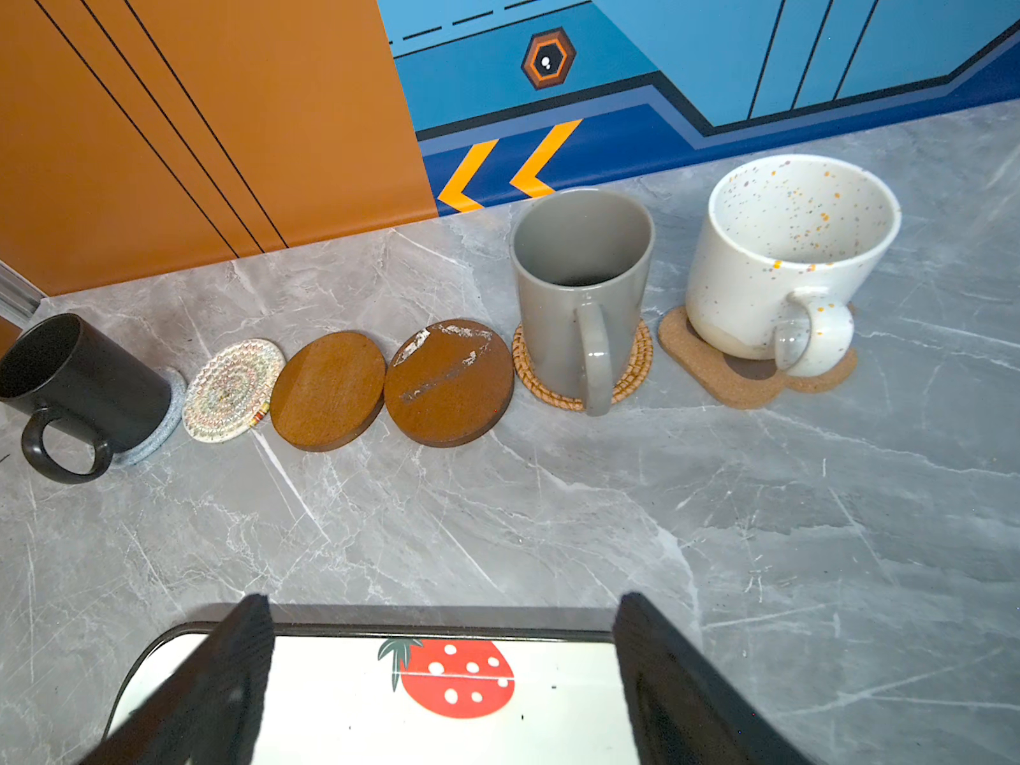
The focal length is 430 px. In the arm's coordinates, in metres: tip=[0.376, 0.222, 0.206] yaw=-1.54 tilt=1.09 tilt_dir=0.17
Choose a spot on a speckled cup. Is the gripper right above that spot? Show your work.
Speckled cup: pixel (802, 224)
Going straight down, the gripper lands at: (530, 658)
Offset right in the picture ~ 0.210 m
Offset up in the picture ~ 0.223 m
Picture right, in the arm's axes = (cos(yaw), sin(yaw)) = (cos(-1.54), sin(-1.54)) = (0.031, -1.000)
Picture up, in the arm's axes = (-sin(yaw), cos(yaw)) = (1.000, 0.031)
Move = offset right * picture right + offset up * picture up = 0.210 * (0.031, -1.000) + 0.223 * (1.000, 0.031) = (0.230, -0.203) m
Goal = tip + move = (0.376, 0.222) + (0.230, -0.203) = (0.606, 0.019) m
Distance to move = sqrt(0.230**2 + (-0.203)**2) = 0.307 m
Lined up (within 0.02 m)? 0.307 >= 0.02, so no
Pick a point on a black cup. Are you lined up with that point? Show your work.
Black cup: pixel (66, 375)
Going straight down, the gripper lands at: (530, 658)
Offset right in the picture ~ -0.329 m
Offset up in the picture ~ 0.176 m
Picture right, in the arm's axes = (cos(yaw), sin(yaw)) = (cos(-1.54), sin(-1.54)) = (0.031, -1.000)
Picture up, in the arm's axes = (-sin(yaw), cos(yaw)) = (1.000, 0.031)
Move = offset right * picture right + offset up * picture up = -0.329 * (0.031, -1.000) + 0.176 * (1.000, 0.031) = (0.166, 0.334) m
Goal = tip + move = (0.376, 0.222) + (0.166, 0.334) = (0.542, 0.556) m
Distance to move = sqrt(0.166**2 + 0.334**2) = 0.373 m
Lined up (within 0.02 m)? 0.373 >= 0.02, so no
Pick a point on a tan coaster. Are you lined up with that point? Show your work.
Tan coaster: pixel (746, 384)
Going straight down, the gripper lands at: (530, 658)
Offset right in the picture ~ 0.165 m
Offset up in the picture ~ 0.147 m
Picture right, in the arm's axes = (cos(yaw), sin(yaw)) = (cos(-1.54), sin(-1.54)) = (0.031, -1.000)
Picture up, in the arm's axes = (-sin(yaw), cos(yaw)) = (1.000, 0.031)
Move = offset right * picture right + offset up * picture up = 0.165 * (0.031, -1.000) + 0.147 * (1.000, 0.031) = (0.152, -0.160) m
Goal = tip + move = (0.376, 0.222) + (0.152, -0.160) = (0.528, 0.062) m
Distance to move = sqrt(0.152**2 + (-0.160)**2) = 0.221 m
Lined up (within 0.02 m)? 0.221 >= 0.02, so no
